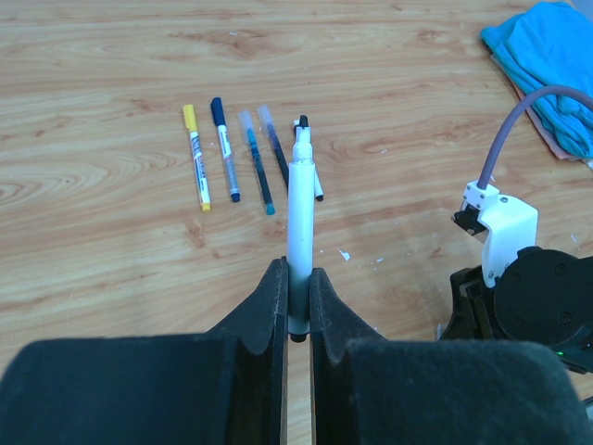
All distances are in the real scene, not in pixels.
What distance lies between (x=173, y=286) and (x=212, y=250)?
0.054m

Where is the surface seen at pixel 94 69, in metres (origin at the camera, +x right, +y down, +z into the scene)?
(-0.257, -0.193, 0.442)

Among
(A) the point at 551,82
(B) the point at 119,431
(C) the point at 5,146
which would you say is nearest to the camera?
(B) the point at 119,431

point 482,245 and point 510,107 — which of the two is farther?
point 510,107

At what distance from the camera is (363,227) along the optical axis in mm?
435

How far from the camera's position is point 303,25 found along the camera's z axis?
53.9 cm

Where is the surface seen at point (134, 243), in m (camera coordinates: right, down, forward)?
(-0.175, 0.018, 0.376)

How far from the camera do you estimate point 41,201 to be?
37.3cm

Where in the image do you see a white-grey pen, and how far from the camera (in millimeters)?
(298, 223), 127 millimeters

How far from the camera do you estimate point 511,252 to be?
291 mm

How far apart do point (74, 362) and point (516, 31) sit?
712 millimetres

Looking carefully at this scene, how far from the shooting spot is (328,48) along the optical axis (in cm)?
53.2

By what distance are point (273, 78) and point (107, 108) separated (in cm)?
21.3

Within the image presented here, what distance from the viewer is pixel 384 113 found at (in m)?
0.507

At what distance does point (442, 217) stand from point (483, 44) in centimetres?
35.1

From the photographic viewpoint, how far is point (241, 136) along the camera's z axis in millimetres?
448

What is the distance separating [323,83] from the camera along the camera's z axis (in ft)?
1.657

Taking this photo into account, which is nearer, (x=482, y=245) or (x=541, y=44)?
(x=482, y=245)
